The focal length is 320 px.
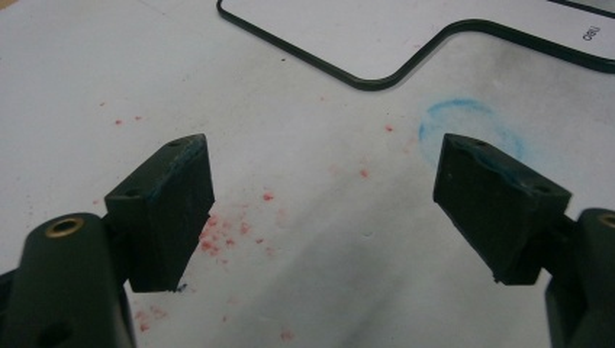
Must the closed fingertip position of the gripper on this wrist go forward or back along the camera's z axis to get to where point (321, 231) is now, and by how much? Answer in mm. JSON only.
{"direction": "forward", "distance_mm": 26}

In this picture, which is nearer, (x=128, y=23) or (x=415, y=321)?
(x=415, y=321)

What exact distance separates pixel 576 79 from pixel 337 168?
131mm

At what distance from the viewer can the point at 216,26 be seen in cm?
22.6

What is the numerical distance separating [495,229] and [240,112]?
0.14 m

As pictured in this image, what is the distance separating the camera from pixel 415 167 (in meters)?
0.14

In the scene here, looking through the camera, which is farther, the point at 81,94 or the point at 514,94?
the point at 81,94

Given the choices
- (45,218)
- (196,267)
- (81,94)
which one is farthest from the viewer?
(81,94)

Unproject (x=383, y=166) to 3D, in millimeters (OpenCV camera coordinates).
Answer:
(35, -4, 146)

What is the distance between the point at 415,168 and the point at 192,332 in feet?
0.38

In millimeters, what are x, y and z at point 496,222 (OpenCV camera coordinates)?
(49, 12, 81)

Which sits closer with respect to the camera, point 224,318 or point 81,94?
point 224,318

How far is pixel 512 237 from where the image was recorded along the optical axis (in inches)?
2.98

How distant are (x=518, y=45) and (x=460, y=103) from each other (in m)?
0.06

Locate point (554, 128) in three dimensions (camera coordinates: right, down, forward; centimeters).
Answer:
(11.5, -2.1, 14.5)

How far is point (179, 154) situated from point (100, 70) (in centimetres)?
17.9

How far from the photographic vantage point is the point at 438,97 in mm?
163

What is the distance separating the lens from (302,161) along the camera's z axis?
0.504 feet

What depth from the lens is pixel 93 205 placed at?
6.13 inches

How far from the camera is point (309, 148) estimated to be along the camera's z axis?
6.19 inches

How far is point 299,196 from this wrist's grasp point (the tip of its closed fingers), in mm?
40

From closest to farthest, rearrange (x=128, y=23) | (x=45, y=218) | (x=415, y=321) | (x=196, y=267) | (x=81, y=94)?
(x=415, y=321)
(x=196, y=267)
(x=45, y=218)
(x=81, y=94)
(x=128, y=23)

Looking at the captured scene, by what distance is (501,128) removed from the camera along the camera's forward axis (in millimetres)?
149

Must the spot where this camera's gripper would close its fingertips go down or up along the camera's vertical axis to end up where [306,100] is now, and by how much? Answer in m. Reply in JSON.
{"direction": "up", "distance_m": 0.036}

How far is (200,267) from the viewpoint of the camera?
13.2cm

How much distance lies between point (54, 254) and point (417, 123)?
0.482 feet

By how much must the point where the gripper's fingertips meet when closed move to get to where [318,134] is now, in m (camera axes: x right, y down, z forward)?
(0.001, -0.016, 0.054)
